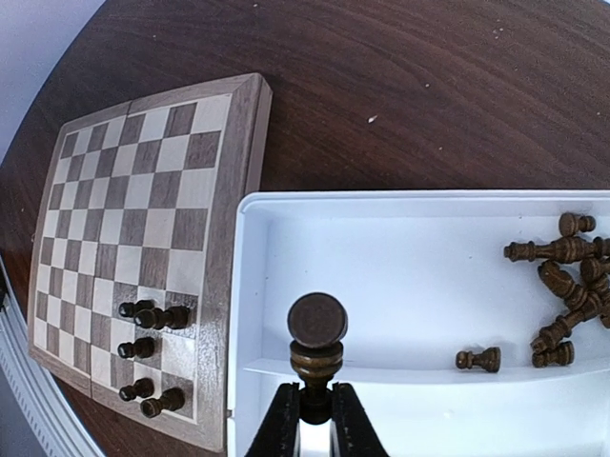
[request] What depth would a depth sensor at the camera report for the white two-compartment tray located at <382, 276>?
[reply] 7.9 inches
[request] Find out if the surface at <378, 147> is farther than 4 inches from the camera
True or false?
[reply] true
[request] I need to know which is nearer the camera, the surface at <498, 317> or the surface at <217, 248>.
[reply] the surface at <498, 317>
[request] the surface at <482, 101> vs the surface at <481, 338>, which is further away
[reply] the surface at <482, 101>
